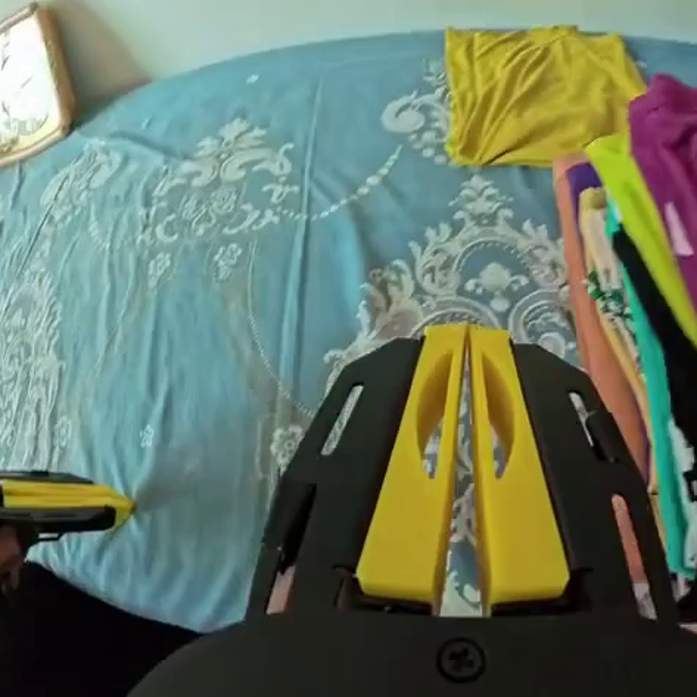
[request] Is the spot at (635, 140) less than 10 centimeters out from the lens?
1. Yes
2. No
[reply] 2.
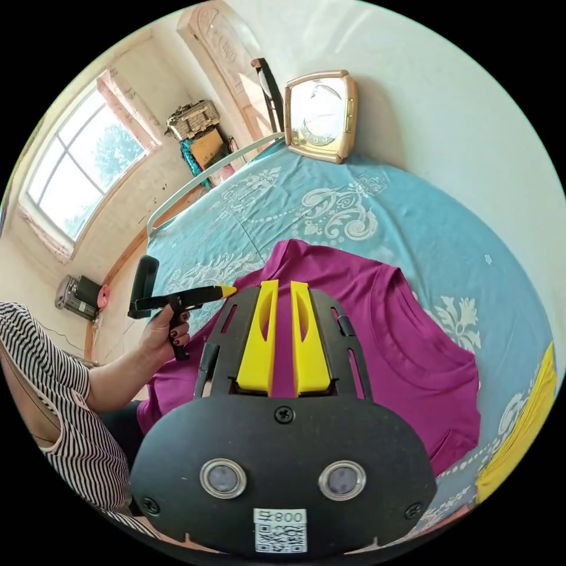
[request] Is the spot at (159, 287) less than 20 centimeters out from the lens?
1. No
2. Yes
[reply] 1.
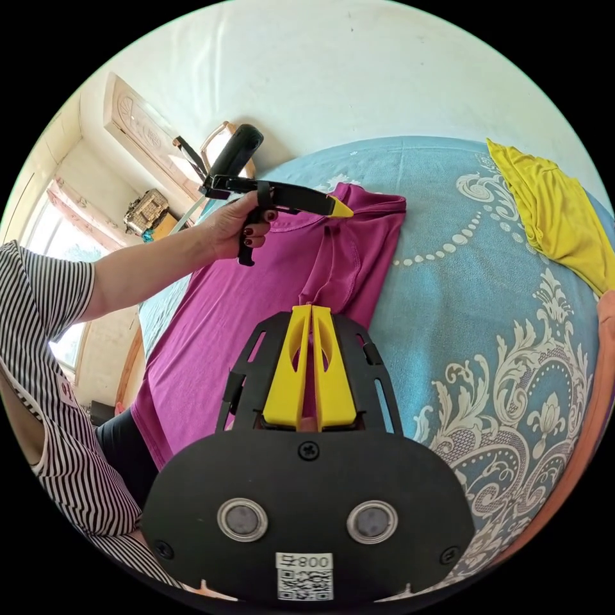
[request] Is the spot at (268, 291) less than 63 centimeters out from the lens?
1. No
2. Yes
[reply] 2.
